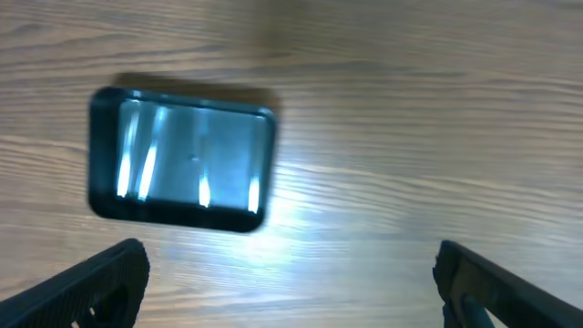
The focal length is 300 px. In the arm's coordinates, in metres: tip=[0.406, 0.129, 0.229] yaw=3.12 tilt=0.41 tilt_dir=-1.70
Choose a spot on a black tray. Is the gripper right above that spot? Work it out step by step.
Black tray: pixel (98, 164)
Going straight down, the gripper lands at: (281, 174)
Error right in the image ≈ -0.191 m
Error up in the image ≈ 0.009 m
Image right, in the arm's axes = (cos(yaw), sin(yaw)) = (cos(3.12), sin(3.12)) = (-1.000, 0.022)
Image up, in the arm's axes = (-sin(yaw), cos(yaw)) = (-0.022, -1.000)
Move = error right × image right + error up × image up = -0.191 × (-1.000, 0.022) + 0.009 × (-0.022, -1.000) = (0.191, -0.013) m
Target = tip + move = (0.406, 0.129) + (0.191, -0.013) = (0.597, 0.116) m
Length of the move = √(0.191² + (-0.013)²) = 0.191 m
Lined up (within 0.02 m)? 0.191 ≥ 0.02, so no
